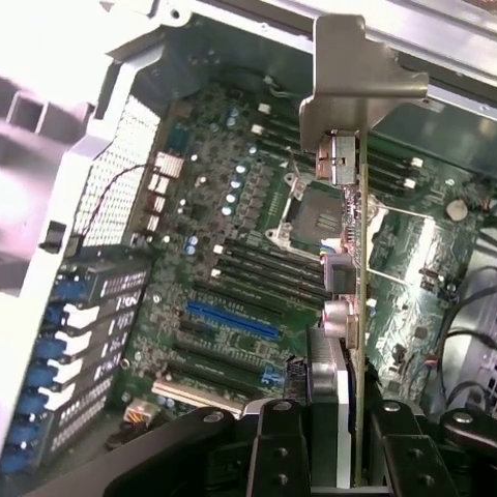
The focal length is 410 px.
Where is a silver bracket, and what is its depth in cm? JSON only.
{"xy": [360, 83], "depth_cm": 9.3}
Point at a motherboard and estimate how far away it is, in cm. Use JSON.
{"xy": [236, 292], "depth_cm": 38.6}
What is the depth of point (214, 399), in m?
0.383
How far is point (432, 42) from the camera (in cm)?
39.6
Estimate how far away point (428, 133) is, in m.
0.328
